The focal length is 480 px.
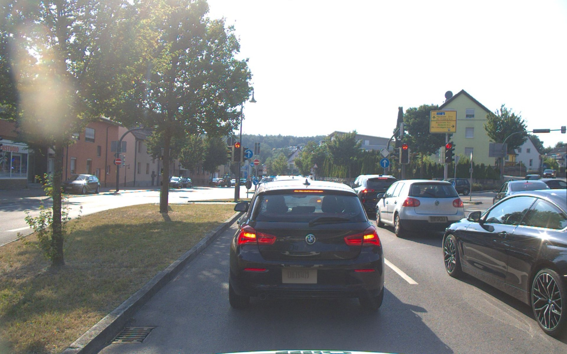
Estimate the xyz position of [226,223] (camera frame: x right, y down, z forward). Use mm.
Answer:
(-1838, 1405, 14332)

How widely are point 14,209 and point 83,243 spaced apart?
13095 millimetres

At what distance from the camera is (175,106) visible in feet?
49.2

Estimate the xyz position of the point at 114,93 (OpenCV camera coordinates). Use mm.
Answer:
(-2570, -1136, 7049)

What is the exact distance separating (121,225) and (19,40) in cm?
773

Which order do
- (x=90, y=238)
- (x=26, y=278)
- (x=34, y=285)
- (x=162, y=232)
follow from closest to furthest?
(x=34, y=285), (x=26, y=278), (x=90, y=238), (x=162, y=232)

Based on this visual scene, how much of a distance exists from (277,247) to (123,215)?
12.9 metres

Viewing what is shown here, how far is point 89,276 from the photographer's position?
635 cm

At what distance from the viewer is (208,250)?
383 inches

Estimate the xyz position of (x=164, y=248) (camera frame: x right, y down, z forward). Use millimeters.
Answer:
(-2349, 1343, 9027)

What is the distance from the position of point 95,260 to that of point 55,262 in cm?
57

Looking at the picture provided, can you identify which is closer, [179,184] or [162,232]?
[162,232]

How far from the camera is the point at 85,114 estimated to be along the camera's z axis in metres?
7.22

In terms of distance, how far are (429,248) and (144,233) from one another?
6.79m

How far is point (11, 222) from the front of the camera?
48.2 ft

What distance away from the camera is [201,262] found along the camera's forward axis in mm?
8322

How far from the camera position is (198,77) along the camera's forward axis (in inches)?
618

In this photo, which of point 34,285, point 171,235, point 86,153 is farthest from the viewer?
point 86,153

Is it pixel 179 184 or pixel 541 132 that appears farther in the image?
pixel 179 184

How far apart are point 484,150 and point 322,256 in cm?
6938

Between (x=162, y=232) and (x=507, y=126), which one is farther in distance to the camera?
(x=507, y=126)

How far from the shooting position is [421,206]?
12.0 meters

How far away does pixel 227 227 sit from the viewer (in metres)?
14.0
